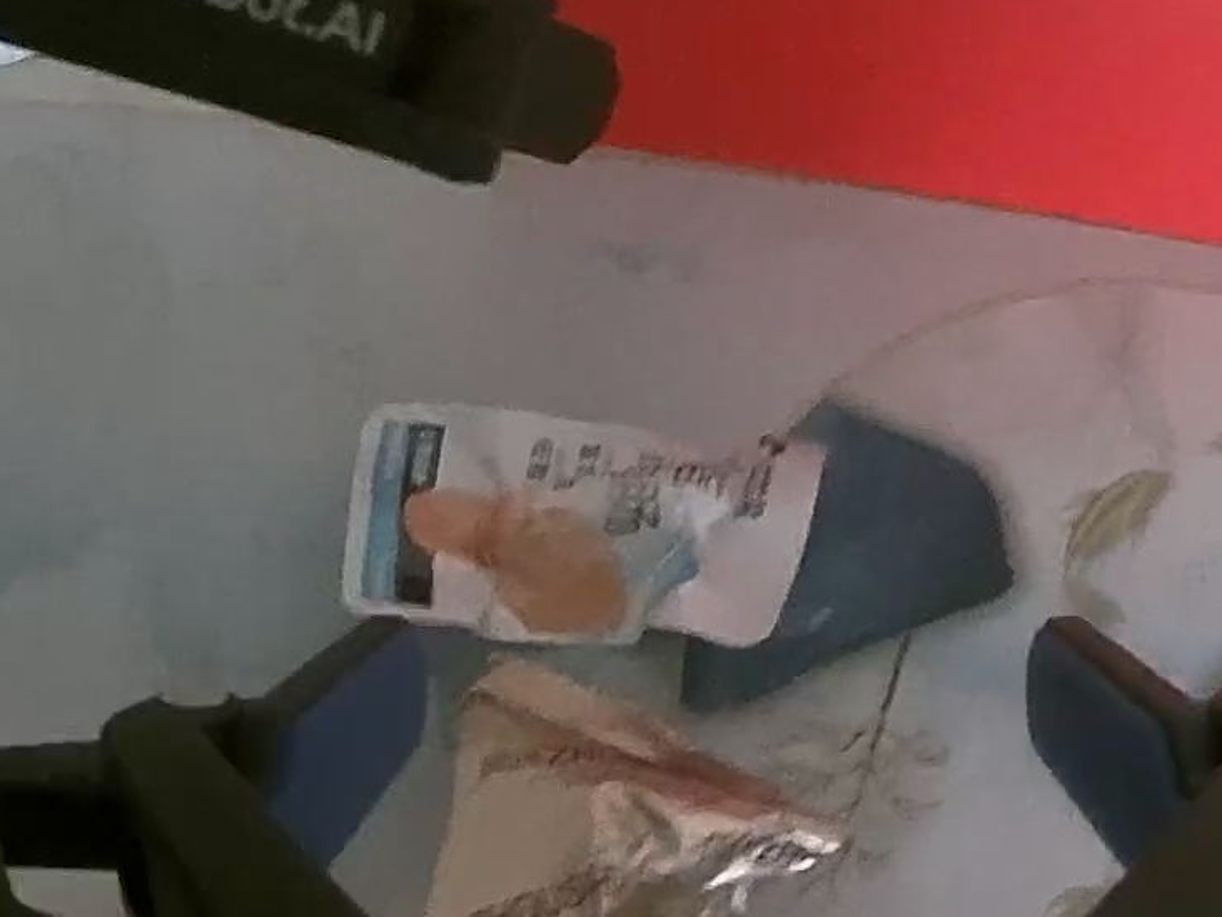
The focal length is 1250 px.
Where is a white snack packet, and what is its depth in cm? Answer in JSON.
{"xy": [530, 530], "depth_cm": 28.5}
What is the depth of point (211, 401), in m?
0.34
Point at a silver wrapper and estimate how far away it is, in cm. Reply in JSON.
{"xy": [605, 854], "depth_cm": 20.5}
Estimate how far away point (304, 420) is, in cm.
33.3
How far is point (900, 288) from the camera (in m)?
0.35
